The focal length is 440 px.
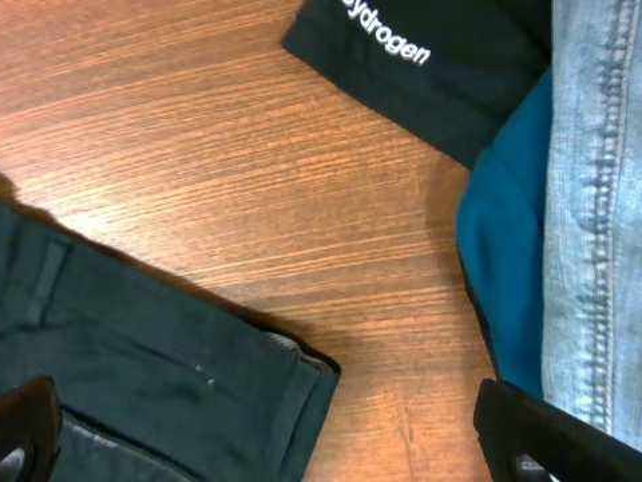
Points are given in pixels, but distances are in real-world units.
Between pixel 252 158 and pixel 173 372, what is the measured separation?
121 millimetres

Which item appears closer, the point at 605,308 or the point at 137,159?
the point at 605,308

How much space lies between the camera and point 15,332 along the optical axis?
0.775ft

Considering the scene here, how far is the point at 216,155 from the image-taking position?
0.718ft

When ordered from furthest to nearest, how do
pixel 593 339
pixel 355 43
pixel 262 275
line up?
pixel 262 275 → pixel 355 43 → pixel 593 339

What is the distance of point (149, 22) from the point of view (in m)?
0.219

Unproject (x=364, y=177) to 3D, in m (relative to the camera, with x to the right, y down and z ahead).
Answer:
(0.020, -0.030, 0.211)

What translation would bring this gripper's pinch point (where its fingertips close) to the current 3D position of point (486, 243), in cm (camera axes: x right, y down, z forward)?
(7.7, -3.4, 9.1)

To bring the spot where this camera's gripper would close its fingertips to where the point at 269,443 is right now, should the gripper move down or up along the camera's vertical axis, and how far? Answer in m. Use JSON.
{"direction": "down", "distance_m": 0.069}

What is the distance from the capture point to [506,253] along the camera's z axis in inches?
7.16

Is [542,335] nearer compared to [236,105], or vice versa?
[542,335]

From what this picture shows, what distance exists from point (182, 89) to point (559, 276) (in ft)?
0.627

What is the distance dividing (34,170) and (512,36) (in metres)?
0.252

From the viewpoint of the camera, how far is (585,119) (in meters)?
0.169

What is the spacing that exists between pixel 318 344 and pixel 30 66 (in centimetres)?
22.3

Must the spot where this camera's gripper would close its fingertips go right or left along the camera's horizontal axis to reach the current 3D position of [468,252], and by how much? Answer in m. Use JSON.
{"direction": "right", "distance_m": 0.072}

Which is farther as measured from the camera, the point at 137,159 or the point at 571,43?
the point at 137,159

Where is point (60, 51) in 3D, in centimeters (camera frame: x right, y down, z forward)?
(-14.5, -10.6, 22.6)

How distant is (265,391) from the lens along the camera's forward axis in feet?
0.719

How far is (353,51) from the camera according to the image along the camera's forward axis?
198mm

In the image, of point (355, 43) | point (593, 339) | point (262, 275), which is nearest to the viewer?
point (593, 339)

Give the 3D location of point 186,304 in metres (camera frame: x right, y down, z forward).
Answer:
(-0.071, 0.033, 0.222)

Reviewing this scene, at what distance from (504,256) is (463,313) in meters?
0.040

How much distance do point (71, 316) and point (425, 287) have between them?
0.630ft

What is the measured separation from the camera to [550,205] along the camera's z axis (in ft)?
0.560

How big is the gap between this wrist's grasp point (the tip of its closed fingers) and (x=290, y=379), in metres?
0.128

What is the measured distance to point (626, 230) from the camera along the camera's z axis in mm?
168
